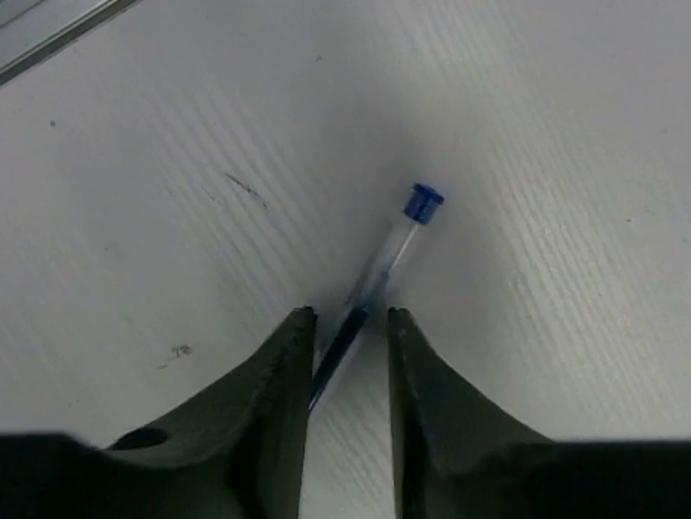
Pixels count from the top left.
[INFO] range to the point at (x=323, y=362) (meters): 0.157
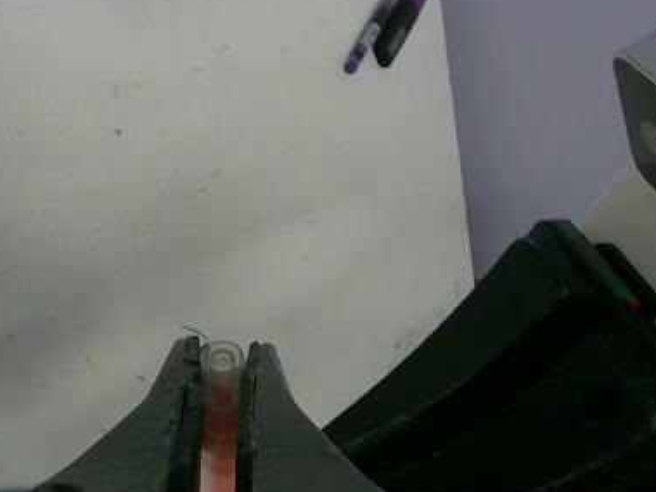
[INFO] range to the point at (x=94, y=380) (meters): 0.305
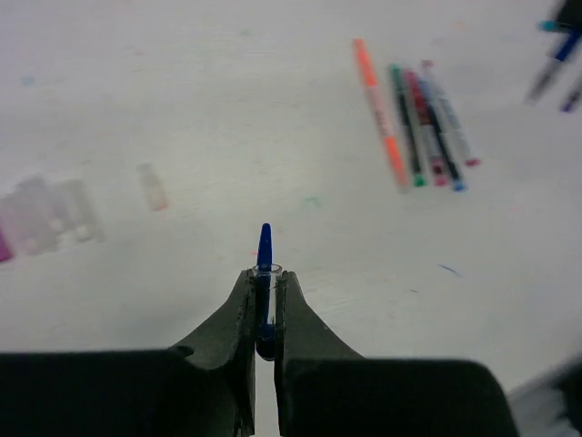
[INFO] range to the point at (x=494, y=51) (meters): 0.402
